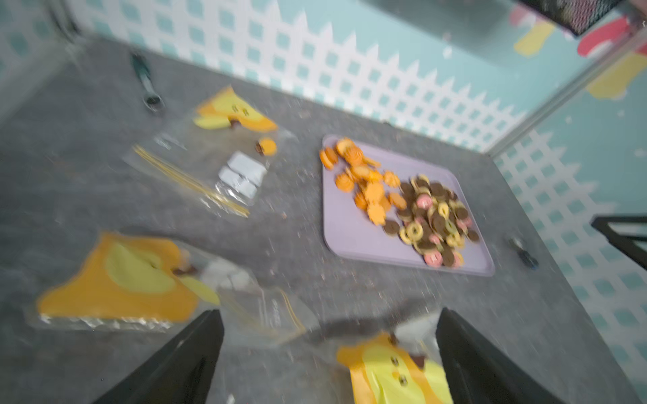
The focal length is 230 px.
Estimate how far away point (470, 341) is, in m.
0.07
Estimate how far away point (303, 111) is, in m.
0.55
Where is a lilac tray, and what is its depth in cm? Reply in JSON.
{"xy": [356, 239], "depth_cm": 39.9}
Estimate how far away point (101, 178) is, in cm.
30.7
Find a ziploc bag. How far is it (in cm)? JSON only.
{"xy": [214, 155], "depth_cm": 39.0}
